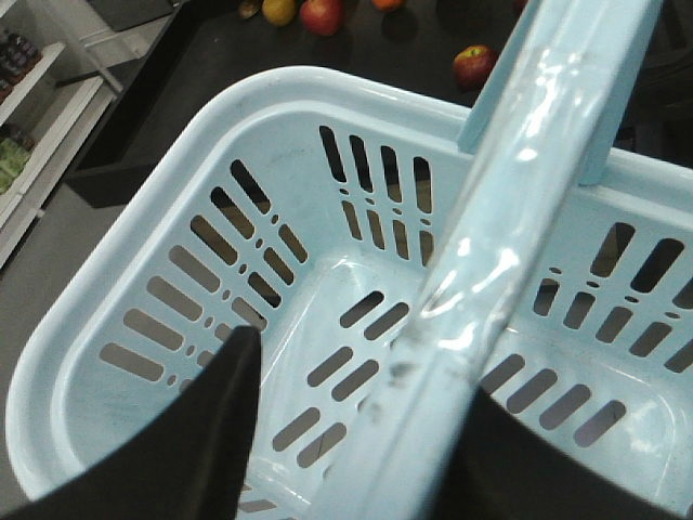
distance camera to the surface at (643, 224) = 0.20 metres
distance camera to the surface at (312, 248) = 0.34 metres
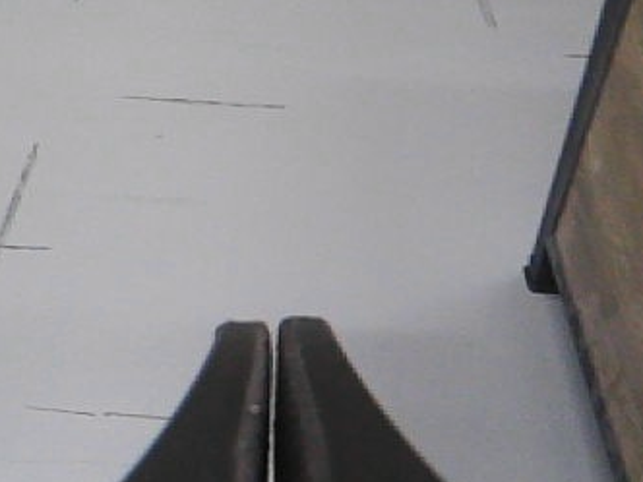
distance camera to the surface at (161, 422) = 1.22 metres
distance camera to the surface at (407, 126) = 1.74 metres
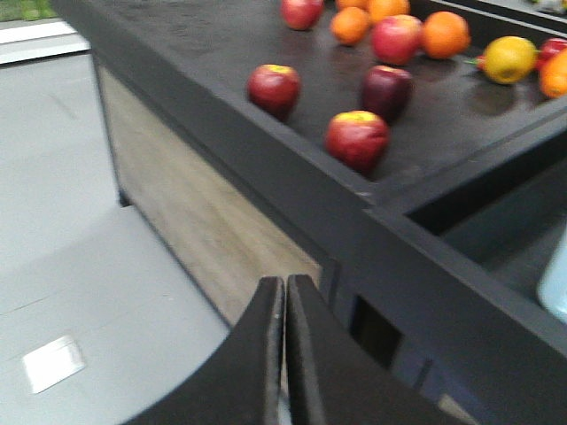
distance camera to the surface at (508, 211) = 0.49 metres
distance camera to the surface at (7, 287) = 1.29 metres
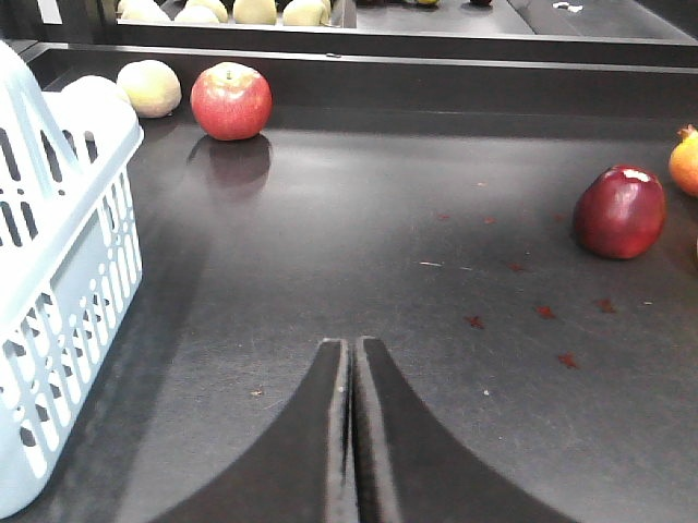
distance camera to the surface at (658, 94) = 0.78 metres
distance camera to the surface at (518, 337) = 0.44 metres
